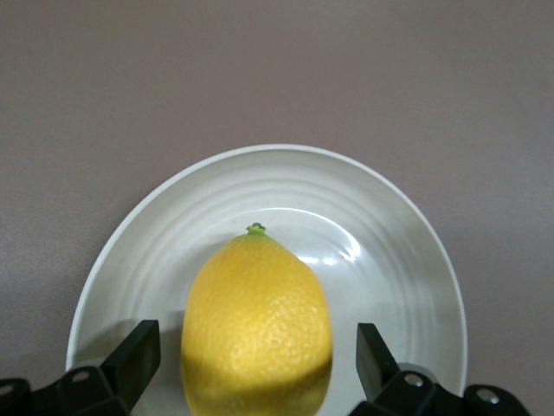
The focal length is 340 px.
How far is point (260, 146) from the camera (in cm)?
16.3
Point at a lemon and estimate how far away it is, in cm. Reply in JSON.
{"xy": [257, 329], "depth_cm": 11.5}
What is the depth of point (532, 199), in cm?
24.5
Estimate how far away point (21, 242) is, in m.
0.158
